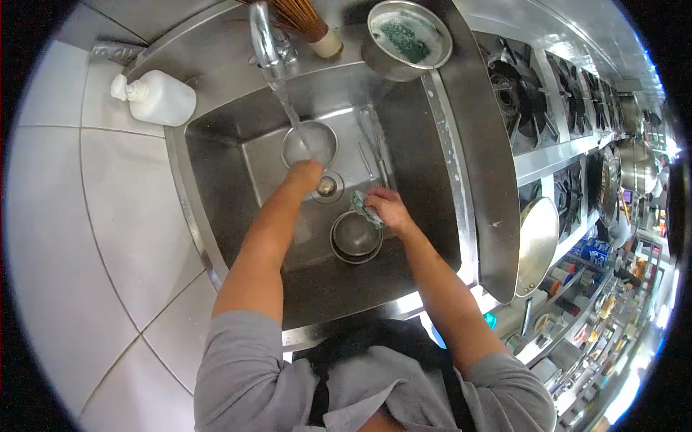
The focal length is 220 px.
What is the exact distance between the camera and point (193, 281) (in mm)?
343

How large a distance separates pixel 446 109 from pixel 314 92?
51.2 cm

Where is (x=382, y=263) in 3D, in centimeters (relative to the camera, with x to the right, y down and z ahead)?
(11.2, 15.8, 66.9)

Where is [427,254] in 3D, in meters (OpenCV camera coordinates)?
(0.161, 0.082, 0.415)

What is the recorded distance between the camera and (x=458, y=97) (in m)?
0.380

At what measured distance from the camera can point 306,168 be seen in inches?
20.33

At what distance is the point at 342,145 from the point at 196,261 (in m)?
0.597

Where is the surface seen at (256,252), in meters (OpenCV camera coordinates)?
(-0.140, 0.062, 0.320)

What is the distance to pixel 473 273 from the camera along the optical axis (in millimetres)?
491

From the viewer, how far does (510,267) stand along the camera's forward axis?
13.56 inches

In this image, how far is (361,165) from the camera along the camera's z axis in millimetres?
766

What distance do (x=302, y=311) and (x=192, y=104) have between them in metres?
0.573

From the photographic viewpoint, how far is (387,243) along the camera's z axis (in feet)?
2.385

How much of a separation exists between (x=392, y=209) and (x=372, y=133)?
39.0cm

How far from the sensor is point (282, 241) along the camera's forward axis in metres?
0.376

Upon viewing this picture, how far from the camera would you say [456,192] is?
1.451 ft
